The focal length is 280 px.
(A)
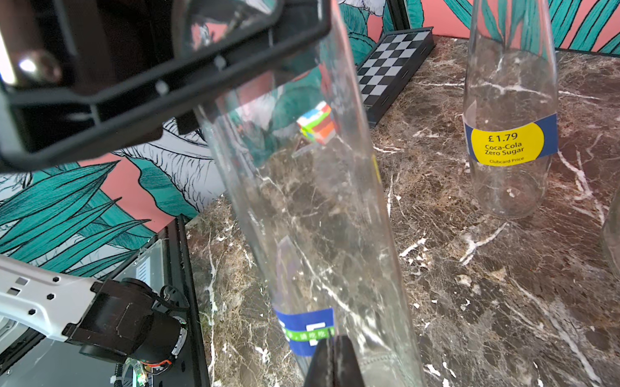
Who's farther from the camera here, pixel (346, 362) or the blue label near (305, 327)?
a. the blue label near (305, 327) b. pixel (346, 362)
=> a. the blue label near (305, 327)
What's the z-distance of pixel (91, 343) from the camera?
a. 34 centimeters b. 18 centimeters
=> a. 34 centimeters
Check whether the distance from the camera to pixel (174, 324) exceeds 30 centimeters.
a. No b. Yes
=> b. Yes
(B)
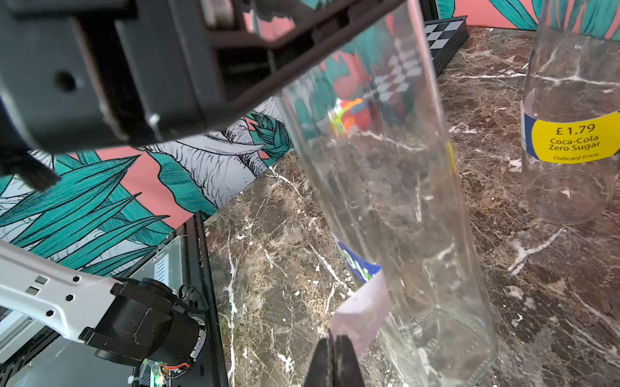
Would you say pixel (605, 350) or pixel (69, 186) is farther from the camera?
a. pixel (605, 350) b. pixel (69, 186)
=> b. pixel (69, 186)
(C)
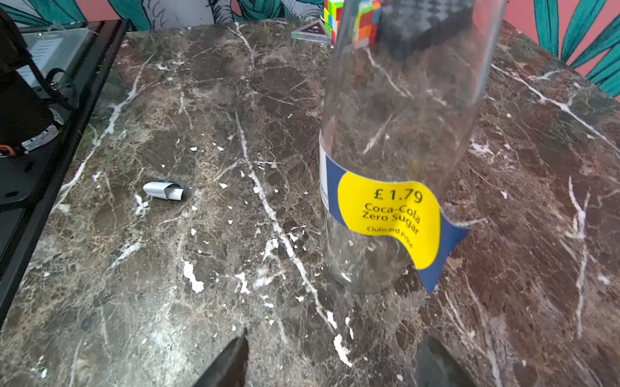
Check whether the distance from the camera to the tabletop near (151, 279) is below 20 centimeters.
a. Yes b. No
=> b. No
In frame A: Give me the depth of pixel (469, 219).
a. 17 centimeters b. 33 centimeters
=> b. 33 centimeters
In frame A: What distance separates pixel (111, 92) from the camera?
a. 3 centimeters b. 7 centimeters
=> b. 7 centimeters
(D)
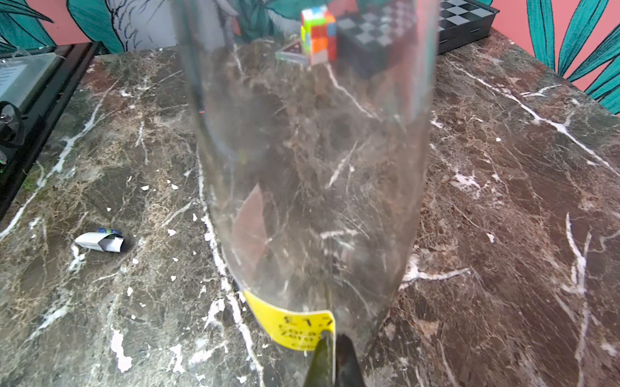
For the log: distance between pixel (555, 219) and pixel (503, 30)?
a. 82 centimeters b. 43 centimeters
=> b. 43 centimeters
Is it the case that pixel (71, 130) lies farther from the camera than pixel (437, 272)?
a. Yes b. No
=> a. Yes
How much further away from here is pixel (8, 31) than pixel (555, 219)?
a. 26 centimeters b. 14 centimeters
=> a. 26 centimeters
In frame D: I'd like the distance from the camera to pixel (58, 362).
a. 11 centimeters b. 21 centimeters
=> b. 21 centimeters
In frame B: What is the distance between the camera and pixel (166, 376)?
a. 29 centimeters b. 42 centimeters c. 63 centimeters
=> b. 42 centimeters
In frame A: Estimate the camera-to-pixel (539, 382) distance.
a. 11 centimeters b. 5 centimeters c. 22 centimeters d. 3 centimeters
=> c. 22 centimeters
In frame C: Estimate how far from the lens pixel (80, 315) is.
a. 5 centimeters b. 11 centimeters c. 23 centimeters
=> c. 23 centimeters
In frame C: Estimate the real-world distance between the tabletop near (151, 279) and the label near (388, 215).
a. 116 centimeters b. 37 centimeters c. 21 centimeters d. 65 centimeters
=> c. 21 centimeters
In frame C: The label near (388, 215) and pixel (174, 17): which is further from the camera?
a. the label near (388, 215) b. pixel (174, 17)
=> b. pixel (174, 17)
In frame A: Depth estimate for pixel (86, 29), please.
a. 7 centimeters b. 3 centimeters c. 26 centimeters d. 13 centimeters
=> a. 7 centimeters
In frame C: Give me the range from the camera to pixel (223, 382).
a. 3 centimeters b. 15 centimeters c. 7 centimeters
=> c. 7 centimeters
